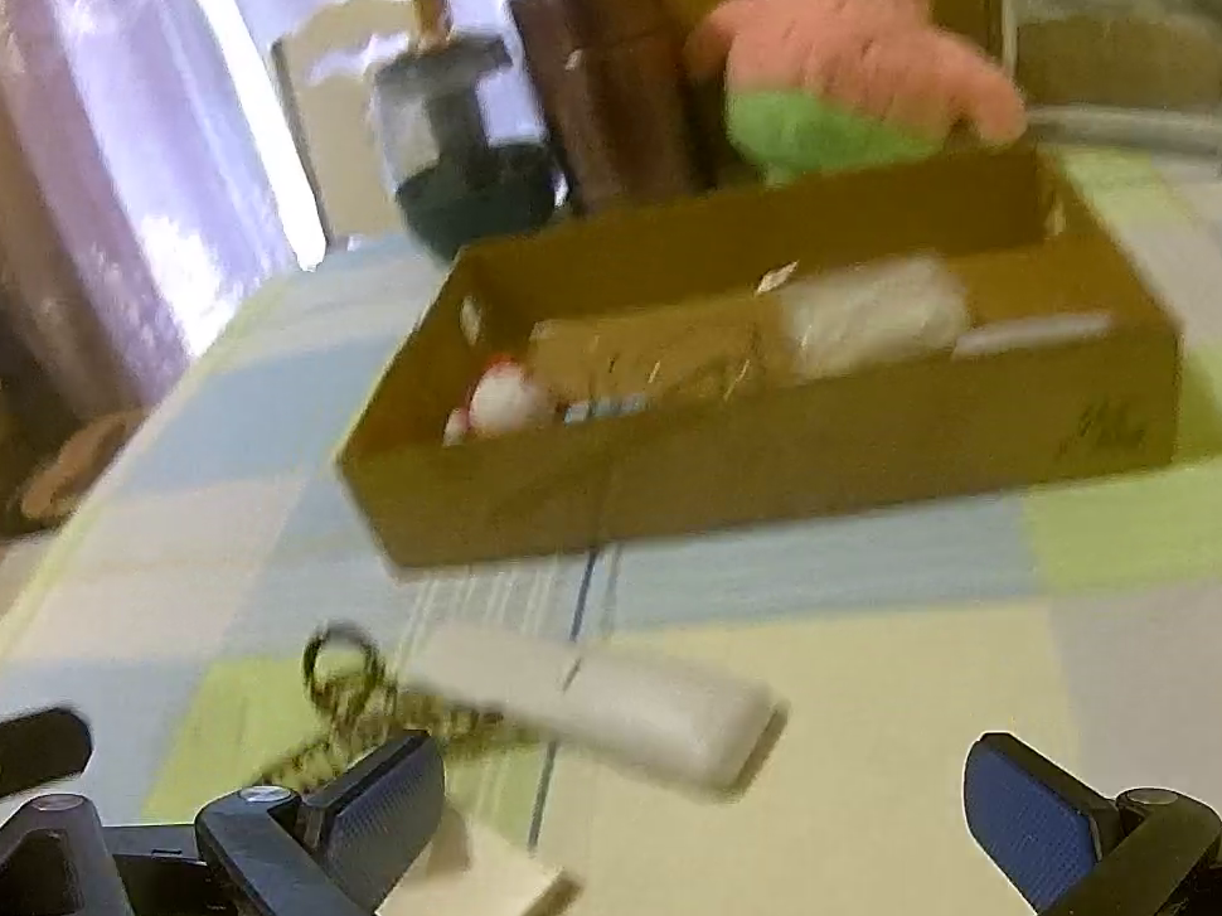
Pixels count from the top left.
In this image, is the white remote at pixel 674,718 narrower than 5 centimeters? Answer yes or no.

Yes.

